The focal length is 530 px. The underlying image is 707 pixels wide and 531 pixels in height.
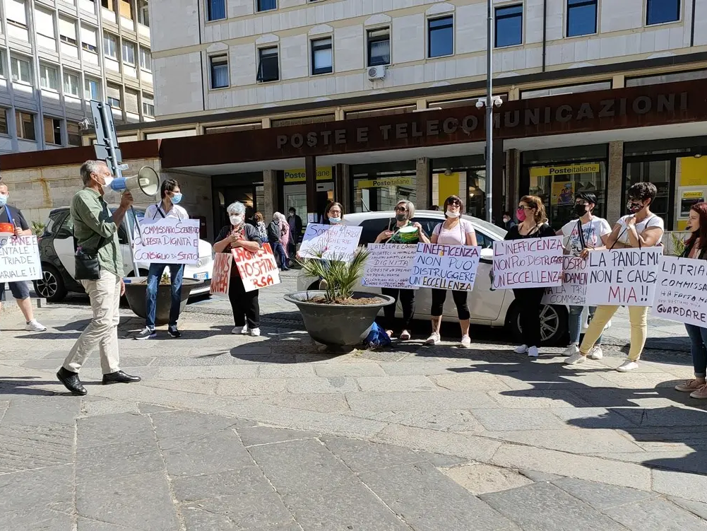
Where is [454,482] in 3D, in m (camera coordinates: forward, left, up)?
(2.97, -0.57, -1.22)

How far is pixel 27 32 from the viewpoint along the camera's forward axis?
3673cm

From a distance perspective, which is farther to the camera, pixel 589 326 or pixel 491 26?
pixel 491 26

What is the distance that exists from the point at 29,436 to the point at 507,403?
11.4 ft

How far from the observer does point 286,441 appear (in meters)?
3.48

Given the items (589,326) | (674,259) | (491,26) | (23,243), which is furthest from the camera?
(491,26)

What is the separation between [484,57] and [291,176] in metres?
9.39

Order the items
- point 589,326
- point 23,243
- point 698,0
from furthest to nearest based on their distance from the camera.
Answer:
point 698,0
point 23,243
point 589,326

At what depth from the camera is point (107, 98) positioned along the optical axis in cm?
4308

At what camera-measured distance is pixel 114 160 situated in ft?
22.7

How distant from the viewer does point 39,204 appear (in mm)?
20887

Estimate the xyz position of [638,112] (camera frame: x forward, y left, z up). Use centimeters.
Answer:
(1418, -763, 408)

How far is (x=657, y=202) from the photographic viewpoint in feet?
57.1

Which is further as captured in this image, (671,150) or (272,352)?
(671,150)

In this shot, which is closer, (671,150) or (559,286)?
(559,286)

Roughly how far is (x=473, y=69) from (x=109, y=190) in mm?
20134

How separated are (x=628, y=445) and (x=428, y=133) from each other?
14.0 m

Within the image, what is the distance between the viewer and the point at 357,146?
17283 mm

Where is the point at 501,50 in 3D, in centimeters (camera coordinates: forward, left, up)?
(2184, -609, 887)

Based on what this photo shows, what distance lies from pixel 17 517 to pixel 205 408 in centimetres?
162

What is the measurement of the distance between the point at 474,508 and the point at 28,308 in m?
6.35

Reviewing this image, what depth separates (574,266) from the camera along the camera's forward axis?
556cm

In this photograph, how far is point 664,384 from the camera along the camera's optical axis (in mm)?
4744
